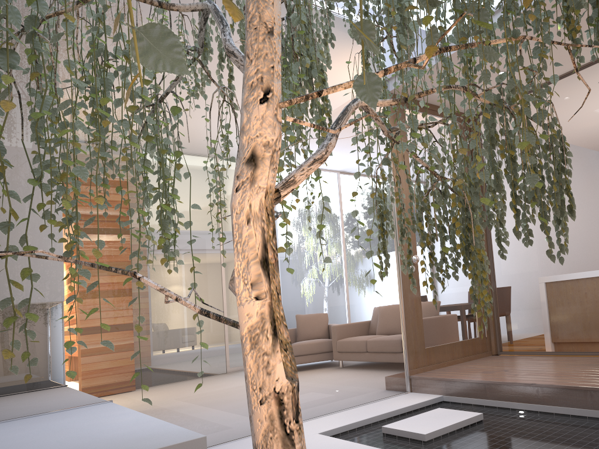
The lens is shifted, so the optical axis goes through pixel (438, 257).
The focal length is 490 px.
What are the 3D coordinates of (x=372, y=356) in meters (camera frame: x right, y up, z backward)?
(-0.50, -0.78, -3.89)

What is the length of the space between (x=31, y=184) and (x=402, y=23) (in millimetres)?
1213

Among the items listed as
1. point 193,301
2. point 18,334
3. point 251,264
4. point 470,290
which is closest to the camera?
point 251,264

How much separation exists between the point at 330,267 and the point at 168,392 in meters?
1.34

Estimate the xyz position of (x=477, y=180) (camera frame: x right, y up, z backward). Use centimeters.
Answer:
(13, 25, -161)

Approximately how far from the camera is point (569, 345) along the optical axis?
4.31m

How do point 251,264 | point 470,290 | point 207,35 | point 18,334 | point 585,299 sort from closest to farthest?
point 251,264 → point 470,290 → point 207,35 → point 18,334 → point 585,299

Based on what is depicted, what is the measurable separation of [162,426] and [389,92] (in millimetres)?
1485

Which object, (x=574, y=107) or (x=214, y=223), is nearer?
(x=214, y=223)

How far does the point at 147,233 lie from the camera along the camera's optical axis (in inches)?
70.3

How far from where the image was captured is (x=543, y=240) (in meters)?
4.50

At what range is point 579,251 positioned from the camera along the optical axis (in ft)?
13.9

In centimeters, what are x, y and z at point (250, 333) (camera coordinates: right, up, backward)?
(-34, -14, -90)

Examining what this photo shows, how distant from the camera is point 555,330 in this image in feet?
14.5

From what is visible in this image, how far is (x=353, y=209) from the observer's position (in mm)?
3927

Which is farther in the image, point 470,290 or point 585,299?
point 585,299

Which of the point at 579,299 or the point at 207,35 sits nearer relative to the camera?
the point at 207,35

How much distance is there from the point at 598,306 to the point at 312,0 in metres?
3.21

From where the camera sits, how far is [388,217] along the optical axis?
1995mm

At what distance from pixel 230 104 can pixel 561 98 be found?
10.6 feet

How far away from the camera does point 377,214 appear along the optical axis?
199 centimetres

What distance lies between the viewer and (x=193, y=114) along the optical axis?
3.15 m

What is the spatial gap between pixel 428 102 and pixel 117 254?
2901 mm
